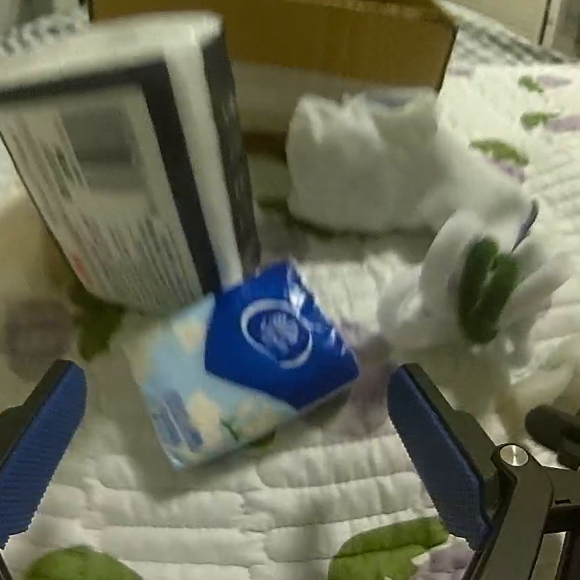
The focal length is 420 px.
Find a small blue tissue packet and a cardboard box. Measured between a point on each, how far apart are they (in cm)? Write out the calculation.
Small blue tissue packet: at (246, 359), depth ≈ 13.7 cm
Cardboard box: at (326, 26), depth ≈ 19.6 cm
Offset in the image plane ≈ 16.1 cm
Depth offset = 19.6 - 13.7 = 5.9 cm
Straight-line distance = √(offset in the image plane² + depth offset²) = √(16.1² + 5.9²) = 17.1 cm
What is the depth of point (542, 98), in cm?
31.5
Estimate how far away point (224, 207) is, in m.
0.143
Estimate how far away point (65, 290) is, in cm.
20.1
